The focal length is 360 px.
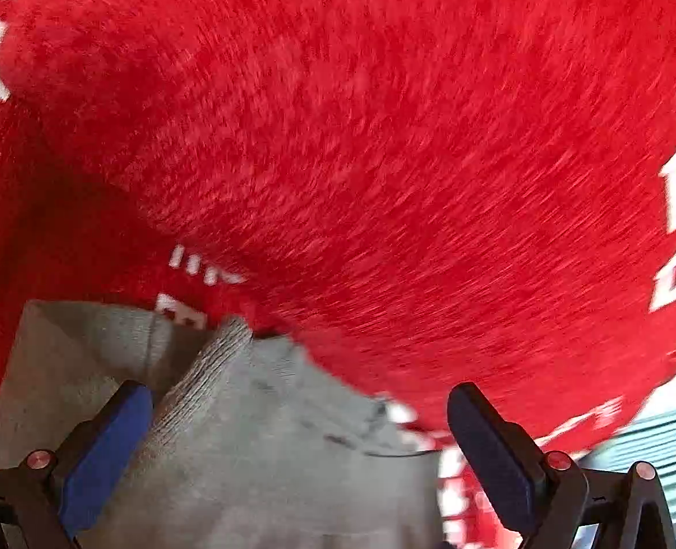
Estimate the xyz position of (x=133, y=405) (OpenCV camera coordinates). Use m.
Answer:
(-0.061, 0.040, 0.090)

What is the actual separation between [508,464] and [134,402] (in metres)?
0.108

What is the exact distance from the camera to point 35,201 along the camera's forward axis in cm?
12.1

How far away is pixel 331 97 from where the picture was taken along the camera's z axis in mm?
122

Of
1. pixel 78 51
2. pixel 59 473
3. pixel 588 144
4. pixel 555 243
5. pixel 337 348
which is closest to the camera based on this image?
pixel 59 473

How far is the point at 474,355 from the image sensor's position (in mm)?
226

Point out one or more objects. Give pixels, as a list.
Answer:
- grey garment (261, 476)

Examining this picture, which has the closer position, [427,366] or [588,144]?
[588,144]

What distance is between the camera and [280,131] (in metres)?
0.130

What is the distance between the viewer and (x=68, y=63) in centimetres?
9.3

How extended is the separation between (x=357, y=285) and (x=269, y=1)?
138mm

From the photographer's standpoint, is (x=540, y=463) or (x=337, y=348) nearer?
(x=540, y=463)

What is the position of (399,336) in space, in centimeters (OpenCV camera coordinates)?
(3.8, 3.8, 21.5)

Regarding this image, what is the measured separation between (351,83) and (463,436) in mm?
128

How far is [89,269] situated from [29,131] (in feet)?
0.264

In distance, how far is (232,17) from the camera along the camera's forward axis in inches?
3.74

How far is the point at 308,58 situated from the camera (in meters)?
0.111

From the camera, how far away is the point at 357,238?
16.4 cm
